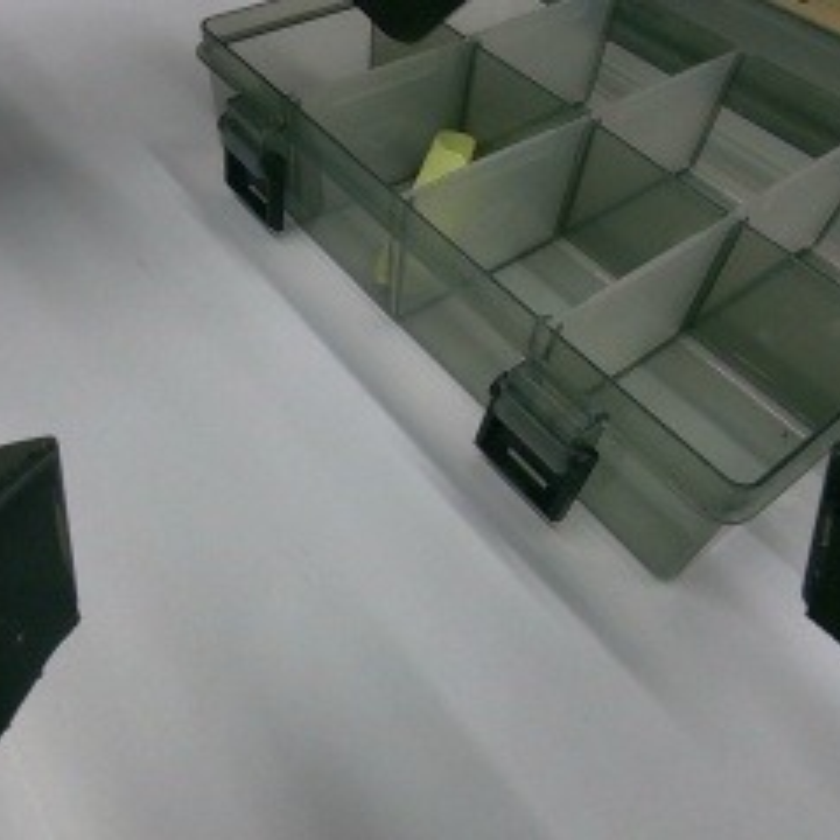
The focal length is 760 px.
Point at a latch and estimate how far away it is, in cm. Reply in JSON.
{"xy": [540, 428], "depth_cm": 15.7}
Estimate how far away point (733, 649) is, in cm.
15.9
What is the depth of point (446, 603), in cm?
16.2
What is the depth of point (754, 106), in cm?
22.9
